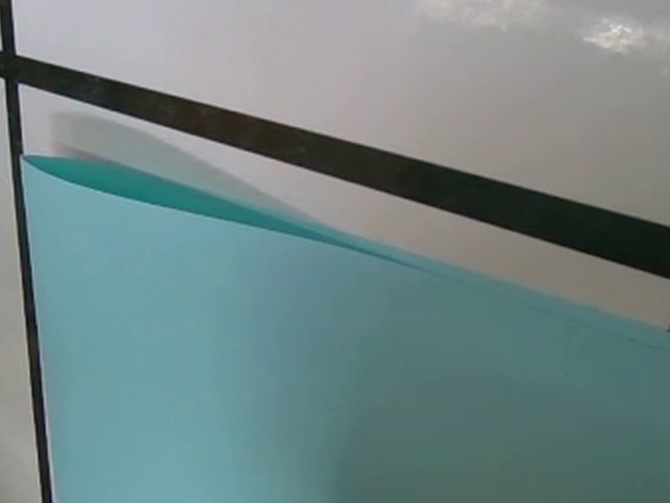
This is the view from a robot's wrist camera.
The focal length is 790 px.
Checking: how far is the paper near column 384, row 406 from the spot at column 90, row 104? approx. 5.6 centimetres
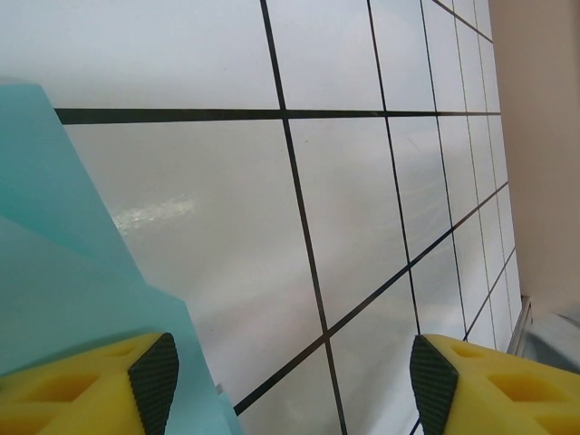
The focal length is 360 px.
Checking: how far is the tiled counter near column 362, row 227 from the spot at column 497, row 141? approx. 39.6 centimetres
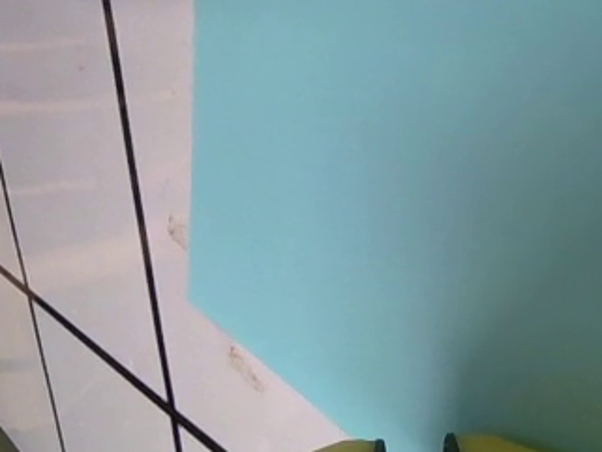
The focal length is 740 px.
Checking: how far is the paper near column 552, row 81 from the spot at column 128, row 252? approx. 12.6 centimetres
